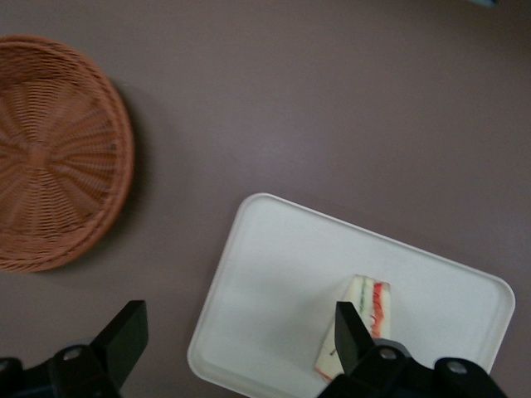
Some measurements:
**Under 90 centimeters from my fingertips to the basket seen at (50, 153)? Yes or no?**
yes

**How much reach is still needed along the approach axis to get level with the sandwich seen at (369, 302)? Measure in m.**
0.223 meters

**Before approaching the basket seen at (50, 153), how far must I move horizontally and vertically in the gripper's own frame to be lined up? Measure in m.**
0.282 meters left / 0.073 meters up

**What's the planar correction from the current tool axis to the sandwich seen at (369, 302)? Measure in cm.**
14.1 centimeters right / 11.0 centimeters down

